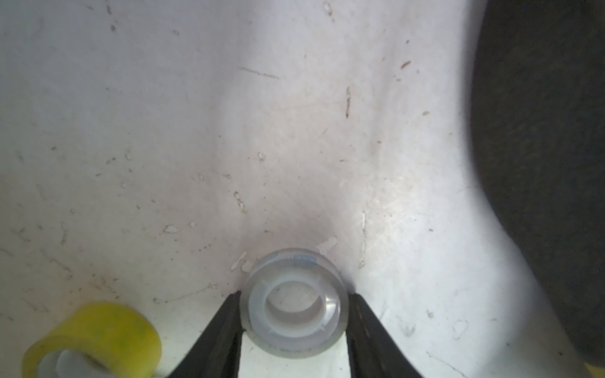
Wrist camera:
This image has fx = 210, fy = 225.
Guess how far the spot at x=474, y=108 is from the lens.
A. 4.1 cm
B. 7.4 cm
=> B.
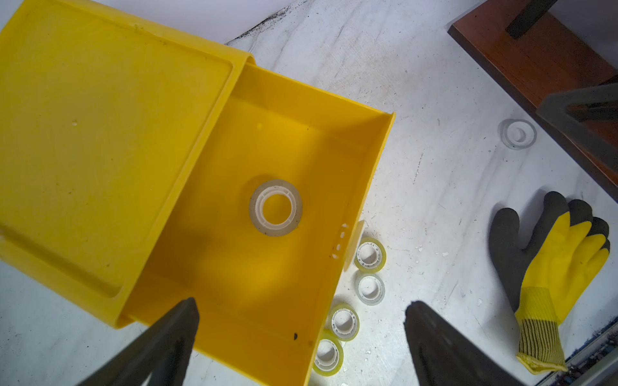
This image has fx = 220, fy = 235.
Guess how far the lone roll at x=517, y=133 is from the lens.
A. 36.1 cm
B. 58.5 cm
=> A.
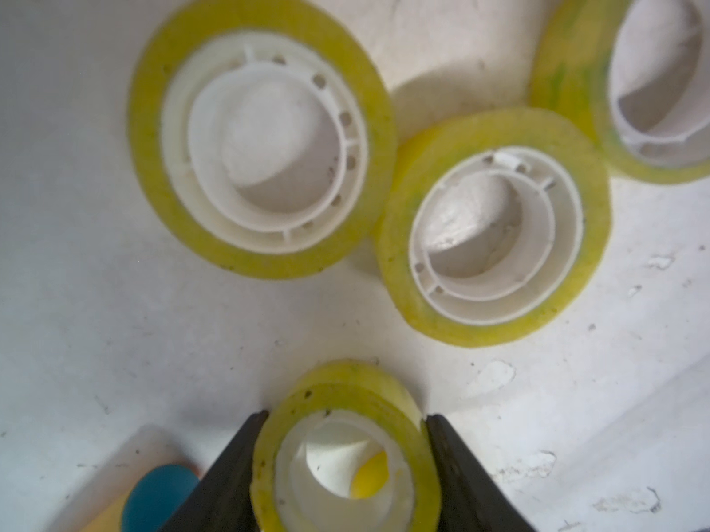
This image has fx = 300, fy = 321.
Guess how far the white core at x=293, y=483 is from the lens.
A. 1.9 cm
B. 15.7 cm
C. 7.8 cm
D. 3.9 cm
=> C.
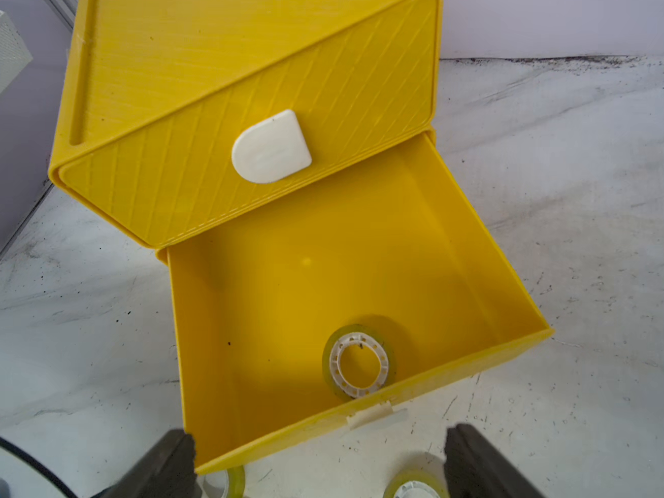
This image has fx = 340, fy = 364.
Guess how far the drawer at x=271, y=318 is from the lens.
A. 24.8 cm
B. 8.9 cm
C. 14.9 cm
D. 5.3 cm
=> A.
